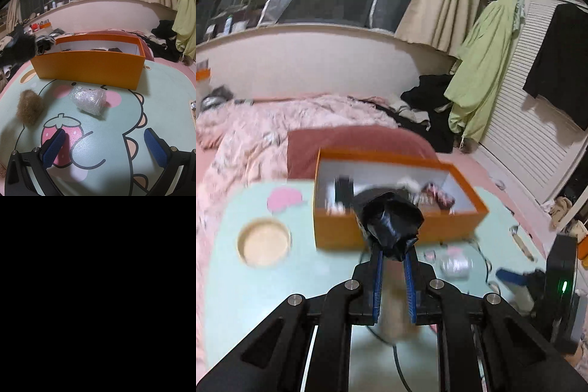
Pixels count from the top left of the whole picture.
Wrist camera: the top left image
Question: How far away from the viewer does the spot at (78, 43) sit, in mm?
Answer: Roughly 219 millimeters from the viewpoint.

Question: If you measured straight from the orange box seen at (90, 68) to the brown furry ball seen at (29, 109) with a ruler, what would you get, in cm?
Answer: About 11.9 centimeters, straight-line.

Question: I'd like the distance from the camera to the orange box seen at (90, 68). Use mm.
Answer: It's 147 millimeters away.

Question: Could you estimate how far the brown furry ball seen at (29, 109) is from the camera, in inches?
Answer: 4.6 inches from the camera.

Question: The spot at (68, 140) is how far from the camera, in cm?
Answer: The camera is 10.8 centimeters from the spot at (68, 140).

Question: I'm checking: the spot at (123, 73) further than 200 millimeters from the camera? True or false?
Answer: false

